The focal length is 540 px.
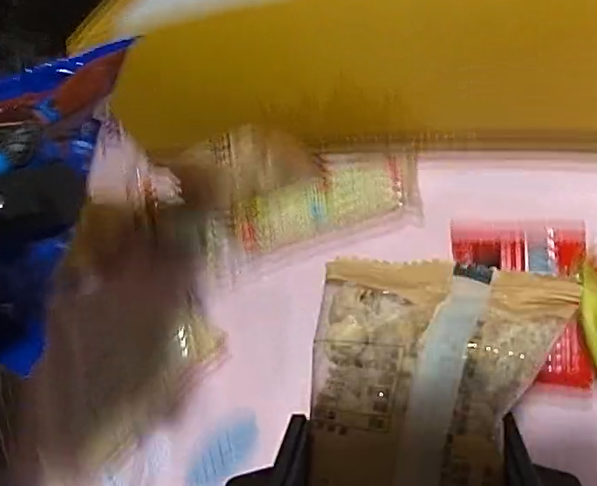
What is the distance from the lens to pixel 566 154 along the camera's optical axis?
0.850 feet

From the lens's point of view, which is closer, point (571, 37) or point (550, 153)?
point (571, 37)

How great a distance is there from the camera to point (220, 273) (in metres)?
0.31

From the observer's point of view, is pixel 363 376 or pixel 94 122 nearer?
pixel 363 376

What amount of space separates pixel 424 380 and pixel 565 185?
0.20m

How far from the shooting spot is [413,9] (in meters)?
0.22

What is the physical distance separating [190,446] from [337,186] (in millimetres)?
152

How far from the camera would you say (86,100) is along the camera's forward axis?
167 millimetres

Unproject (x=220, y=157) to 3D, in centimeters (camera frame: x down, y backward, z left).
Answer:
(-4.8, -30.2, 4.5)

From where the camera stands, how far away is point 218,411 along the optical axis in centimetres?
25.8

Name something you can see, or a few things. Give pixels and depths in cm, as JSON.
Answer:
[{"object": "box", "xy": [394, 72], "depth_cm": 25.1}, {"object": "brown packet", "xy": [133, 351], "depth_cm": 30.3}, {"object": "yellow-green packet", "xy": [325, 203], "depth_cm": 27.8}, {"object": "tan snack packet", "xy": [421, 421], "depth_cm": 9.6}]

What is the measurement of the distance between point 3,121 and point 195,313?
0.17m

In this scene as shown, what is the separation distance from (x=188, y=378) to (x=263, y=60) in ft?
0.56

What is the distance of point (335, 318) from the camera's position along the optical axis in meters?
0.11

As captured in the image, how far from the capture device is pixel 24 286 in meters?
0.15

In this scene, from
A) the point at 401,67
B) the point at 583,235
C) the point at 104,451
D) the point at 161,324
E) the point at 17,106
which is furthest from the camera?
the point at 161,324

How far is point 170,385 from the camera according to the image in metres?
0.28

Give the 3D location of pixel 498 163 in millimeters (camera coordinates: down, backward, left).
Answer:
(-45, -278, -108)
